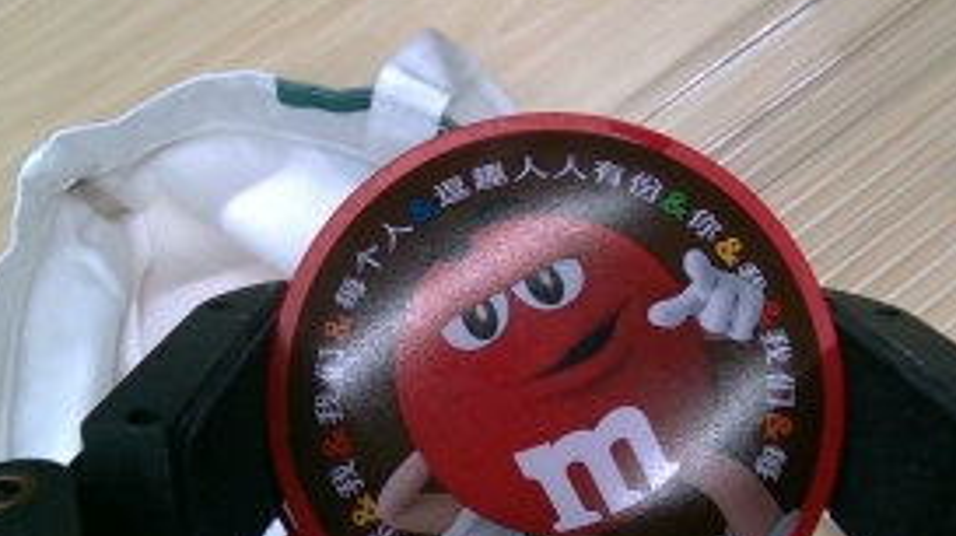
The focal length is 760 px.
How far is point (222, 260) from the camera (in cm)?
30.1
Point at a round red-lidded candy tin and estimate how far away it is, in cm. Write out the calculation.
Position in the image: (558, 380)
Edges: (271, 401), (842, 401)
Span in pixels = 842 - 271 = 571 px
Actual span ≈ 6.5 cm
Distance = focal length * actual span / span in pixels = 760 * 6.5 / 571 = 8.7 cm
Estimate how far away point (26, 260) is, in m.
0.251
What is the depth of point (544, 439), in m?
0.085
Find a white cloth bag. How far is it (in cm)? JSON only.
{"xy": [180, 197], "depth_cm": 29.4}
